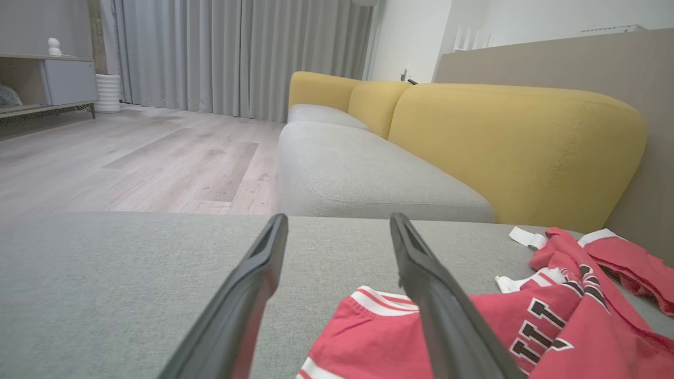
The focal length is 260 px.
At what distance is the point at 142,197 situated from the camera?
3.593ft

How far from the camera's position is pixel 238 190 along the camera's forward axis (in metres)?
1.308

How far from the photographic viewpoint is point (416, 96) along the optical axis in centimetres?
135.5

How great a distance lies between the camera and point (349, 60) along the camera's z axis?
3334mm

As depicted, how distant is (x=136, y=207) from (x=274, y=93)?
8.886 feet

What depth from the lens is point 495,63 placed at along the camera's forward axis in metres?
1.251

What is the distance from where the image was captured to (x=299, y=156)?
0.876m

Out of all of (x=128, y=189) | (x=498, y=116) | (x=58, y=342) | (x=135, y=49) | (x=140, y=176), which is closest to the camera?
(x=58, y=342)

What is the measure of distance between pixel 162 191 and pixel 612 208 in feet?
5.520

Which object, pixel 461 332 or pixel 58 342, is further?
pixel 58 342

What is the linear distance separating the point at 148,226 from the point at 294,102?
8.653ft

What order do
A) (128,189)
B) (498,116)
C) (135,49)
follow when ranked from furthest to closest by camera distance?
(135,49), (128,189), (498,116)

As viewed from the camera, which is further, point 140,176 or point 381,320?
point 140,176

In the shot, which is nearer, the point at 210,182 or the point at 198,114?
the point at 210,182

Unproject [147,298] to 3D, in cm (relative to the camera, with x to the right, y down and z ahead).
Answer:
(-16.9, 8.7, 22.3)

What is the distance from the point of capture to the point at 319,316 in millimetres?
229

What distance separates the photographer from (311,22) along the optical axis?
120.76 inches

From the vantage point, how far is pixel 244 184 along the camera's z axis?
4.573 ft

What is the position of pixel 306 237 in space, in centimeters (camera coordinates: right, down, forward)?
(-4.3, 4.9, 35.3)

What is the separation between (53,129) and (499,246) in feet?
8.946

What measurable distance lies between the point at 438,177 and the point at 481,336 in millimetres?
820

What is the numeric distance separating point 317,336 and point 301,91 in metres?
2.786

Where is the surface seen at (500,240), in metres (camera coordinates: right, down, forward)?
(0.273, 0.067, 0.429)
